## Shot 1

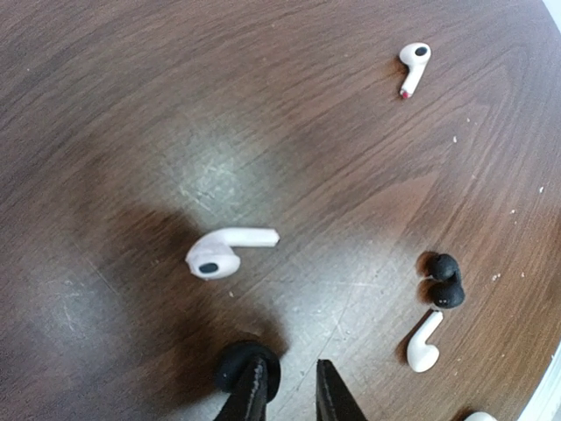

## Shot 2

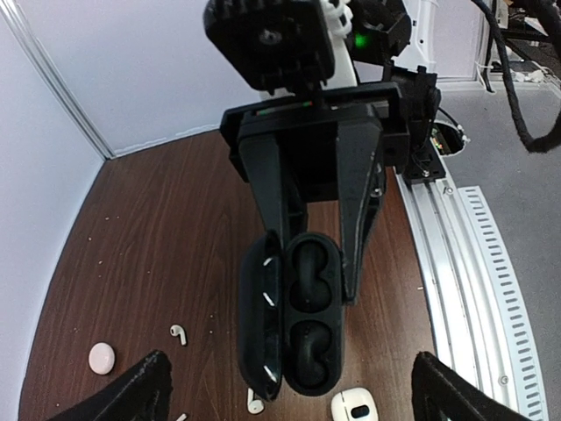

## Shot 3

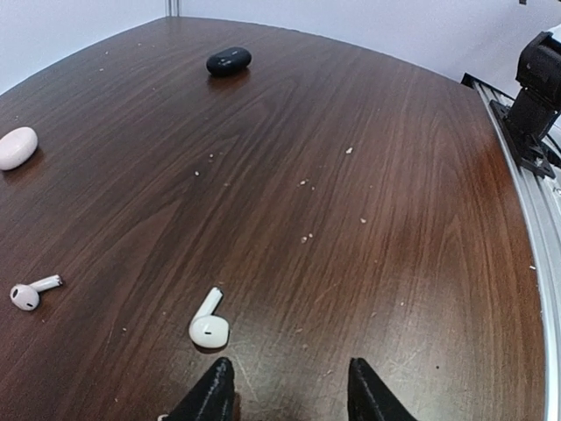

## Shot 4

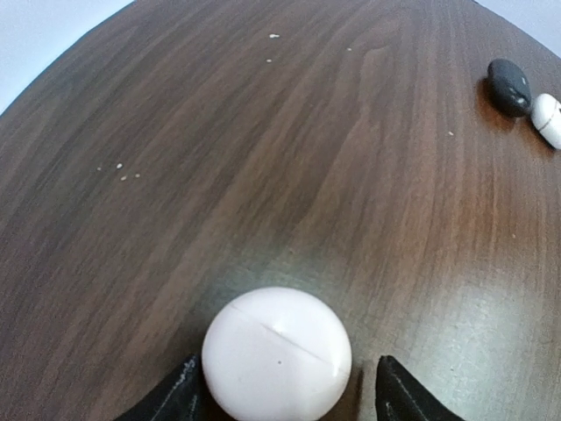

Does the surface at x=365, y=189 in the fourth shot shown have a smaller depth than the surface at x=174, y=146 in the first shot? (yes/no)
no
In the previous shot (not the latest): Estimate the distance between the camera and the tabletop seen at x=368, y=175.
22.1 cm
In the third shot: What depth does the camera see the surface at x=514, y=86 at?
44.5 cm
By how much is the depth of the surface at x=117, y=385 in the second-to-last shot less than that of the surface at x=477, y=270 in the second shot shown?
21.4 cm
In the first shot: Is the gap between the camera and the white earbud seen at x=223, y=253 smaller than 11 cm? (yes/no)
yes
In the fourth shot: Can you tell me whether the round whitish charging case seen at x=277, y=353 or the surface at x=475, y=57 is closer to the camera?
the round whitish charging case seen at x=277, y=353
